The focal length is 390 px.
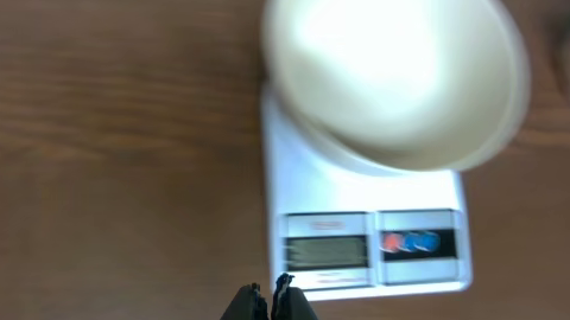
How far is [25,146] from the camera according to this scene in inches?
11.02

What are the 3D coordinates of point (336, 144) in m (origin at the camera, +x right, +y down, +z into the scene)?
(0.028, -0.009, 0.212)

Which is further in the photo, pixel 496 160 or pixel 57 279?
pixel 496 160

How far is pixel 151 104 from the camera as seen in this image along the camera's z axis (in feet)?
1.01

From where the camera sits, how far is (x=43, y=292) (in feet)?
0.83

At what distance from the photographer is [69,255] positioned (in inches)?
10.32

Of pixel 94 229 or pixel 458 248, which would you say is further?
pixel 458 248

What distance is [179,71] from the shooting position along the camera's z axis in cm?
32.2

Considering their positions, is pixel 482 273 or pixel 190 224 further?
pixel 482 273

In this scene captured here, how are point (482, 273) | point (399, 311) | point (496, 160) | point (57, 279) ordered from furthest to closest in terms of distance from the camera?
1. point (496, 160)
2. point (482, 273)
3. point (399, 311)
4. point (57, 279)

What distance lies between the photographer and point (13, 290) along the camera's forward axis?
0.25 metres

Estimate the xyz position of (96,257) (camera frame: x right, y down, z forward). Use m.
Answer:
(-0.133, 0.069, 0.265)

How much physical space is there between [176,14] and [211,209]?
0.578ft

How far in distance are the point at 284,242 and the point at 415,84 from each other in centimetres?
16.3

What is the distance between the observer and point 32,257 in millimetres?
257

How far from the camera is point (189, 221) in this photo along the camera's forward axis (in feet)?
0.93

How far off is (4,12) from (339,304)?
35.5 cm

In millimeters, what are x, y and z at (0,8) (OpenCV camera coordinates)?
(-233, -124, 310)

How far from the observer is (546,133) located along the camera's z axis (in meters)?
0.37

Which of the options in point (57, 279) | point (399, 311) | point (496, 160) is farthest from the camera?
point (496, 160)

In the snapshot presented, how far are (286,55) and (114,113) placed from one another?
0.14 m

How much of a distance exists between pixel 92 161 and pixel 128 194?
0.126 feet

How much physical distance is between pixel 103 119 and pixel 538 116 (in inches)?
15.43
